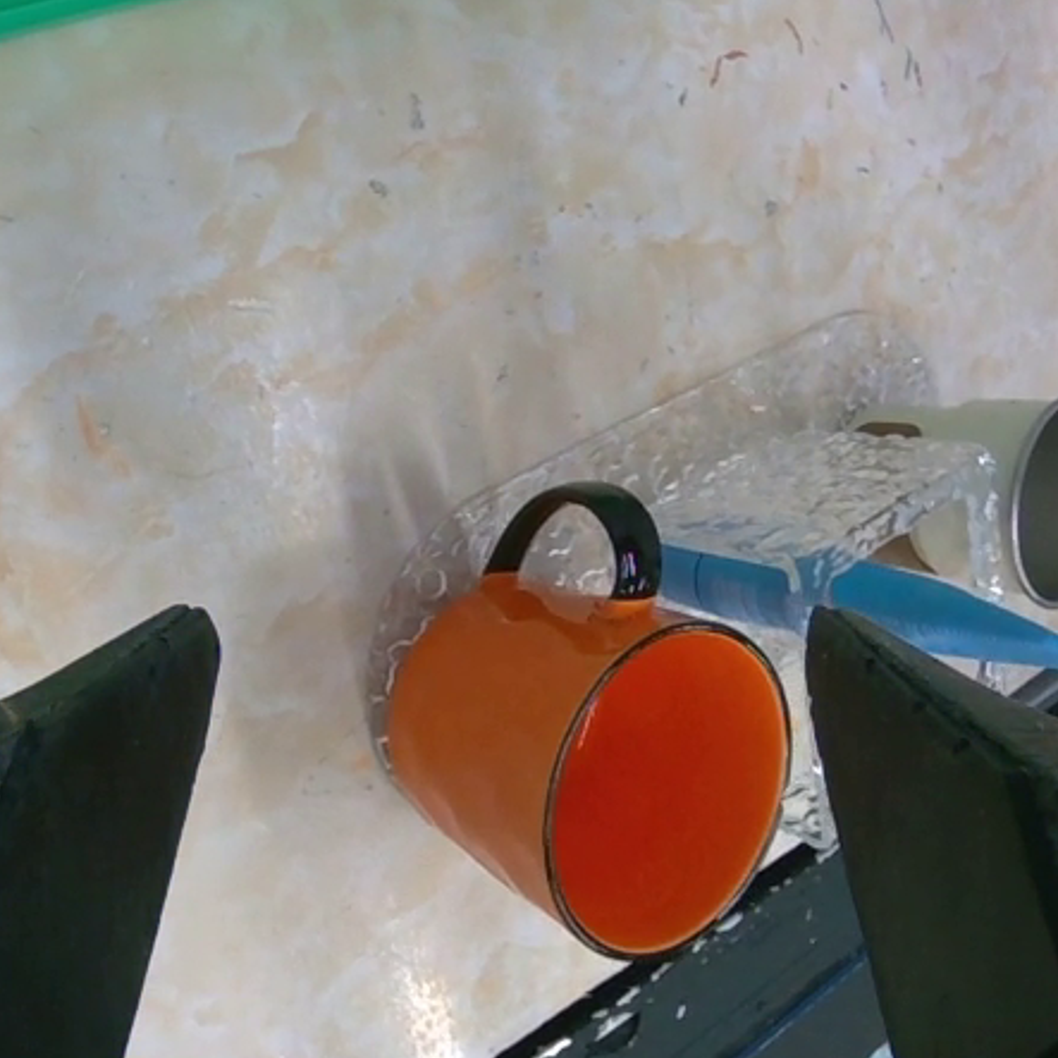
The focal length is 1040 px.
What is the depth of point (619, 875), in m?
0.288
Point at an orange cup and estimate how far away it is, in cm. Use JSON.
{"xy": [562, 739], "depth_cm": 24.0}
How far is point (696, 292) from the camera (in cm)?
37.1
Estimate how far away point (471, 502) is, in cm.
32.5
